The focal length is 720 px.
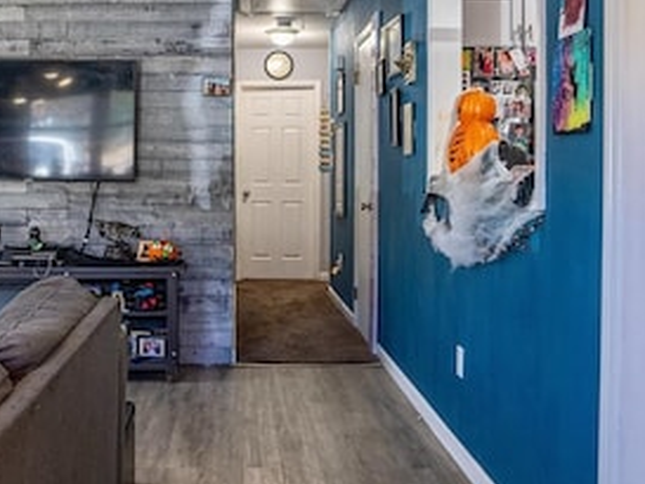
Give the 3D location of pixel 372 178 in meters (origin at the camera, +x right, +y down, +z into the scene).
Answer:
(0.31, -0.44, 4.95)

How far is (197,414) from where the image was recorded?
3546 mm

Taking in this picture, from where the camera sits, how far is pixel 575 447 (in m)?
2.10

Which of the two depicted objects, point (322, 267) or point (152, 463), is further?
point (322, 267)

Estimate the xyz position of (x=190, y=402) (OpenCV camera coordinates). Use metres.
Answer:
(-0.71, 0.83, 3.72)

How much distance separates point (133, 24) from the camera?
13.8 feet

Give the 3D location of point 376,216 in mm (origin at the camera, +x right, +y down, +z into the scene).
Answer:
(326, -180, 4784)

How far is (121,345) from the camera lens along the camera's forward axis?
230 centimetres

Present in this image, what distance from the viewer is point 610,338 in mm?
1879

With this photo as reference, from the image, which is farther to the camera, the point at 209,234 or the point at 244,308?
the point at 244,308

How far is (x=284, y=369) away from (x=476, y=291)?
1829 mm

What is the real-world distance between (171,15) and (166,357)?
2067 millimetres

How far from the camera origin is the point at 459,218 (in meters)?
2.84

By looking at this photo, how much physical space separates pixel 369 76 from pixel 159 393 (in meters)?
2.59

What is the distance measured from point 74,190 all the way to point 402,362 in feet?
7.20

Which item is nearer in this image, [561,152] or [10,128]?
[561,152]

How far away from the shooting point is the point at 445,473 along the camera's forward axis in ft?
9.92

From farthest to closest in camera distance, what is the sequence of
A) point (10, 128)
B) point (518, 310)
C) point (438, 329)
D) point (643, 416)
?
point (10, 128), point (438, 329), point (518, 310), point (643, 416)

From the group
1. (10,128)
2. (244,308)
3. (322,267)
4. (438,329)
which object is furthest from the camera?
(322,267)

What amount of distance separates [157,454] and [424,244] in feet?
5.23

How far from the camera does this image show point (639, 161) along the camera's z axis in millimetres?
1836

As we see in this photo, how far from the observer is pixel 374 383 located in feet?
13.9

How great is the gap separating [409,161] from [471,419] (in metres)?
1.39
